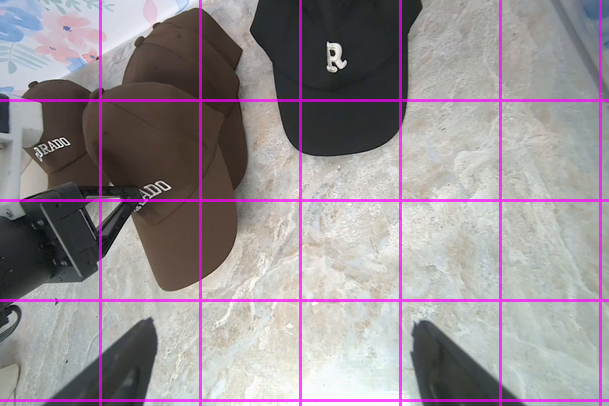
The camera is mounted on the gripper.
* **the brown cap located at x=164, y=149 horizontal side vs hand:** Left
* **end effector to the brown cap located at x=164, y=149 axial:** 8 inches
